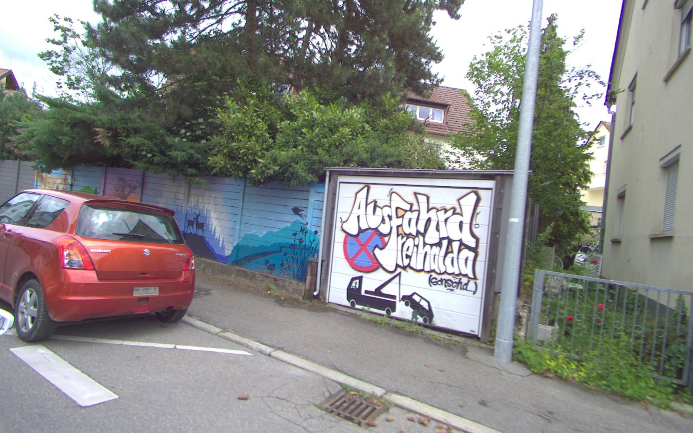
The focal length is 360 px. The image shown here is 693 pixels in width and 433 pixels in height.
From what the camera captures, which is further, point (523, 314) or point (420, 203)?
point (420, 203)

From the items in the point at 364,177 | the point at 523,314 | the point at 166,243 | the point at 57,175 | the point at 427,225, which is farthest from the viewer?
the point at 57,175

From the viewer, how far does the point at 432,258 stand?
5.63 m

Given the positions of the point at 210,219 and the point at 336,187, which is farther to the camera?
the point at 210,219

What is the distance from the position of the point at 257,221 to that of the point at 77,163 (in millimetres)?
7324

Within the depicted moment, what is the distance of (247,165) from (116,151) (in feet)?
10.7

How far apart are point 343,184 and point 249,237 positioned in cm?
240

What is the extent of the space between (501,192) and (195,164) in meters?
6.05

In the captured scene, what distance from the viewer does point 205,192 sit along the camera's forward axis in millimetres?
8155

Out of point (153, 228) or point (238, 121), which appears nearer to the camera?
point (153, 228)

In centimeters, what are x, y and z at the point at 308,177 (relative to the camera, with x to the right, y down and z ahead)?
(-71, -84, 637)

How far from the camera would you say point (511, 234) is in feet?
15.4

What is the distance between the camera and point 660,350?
4.53m

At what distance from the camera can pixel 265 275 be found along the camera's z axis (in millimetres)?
7029

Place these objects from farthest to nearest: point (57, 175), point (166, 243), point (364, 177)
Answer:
point (57, 175)
point (364, 177)
point (166, 243)

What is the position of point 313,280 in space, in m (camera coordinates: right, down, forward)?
(-0.62, 0.94, 6.43)

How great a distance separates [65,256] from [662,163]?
9227 millimetres

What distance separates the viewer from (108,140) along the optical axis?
24.1ft

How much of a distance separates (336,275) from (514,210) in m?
3.14

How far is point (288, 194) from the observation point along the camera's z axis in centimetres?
693

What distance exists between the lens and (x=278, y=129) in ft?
24.1

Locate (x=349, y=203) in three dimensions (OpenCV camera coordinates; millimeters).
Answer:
(24, -385, 6361)

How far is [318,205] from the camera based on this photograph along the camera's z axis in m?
6.56
